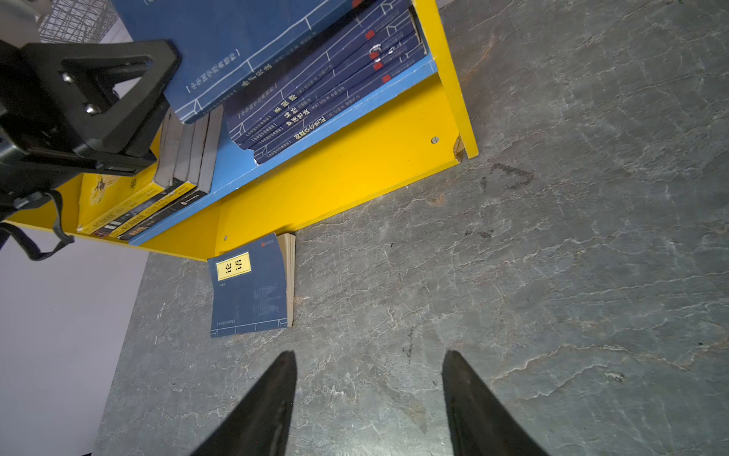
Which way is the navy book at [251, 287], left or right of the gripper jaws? left
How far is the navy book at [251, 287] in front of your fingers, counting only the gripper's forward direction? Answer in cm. 26.1 cm
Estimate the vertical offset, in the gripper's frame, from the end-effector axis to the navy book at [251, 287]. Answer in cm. 18.5 cm down
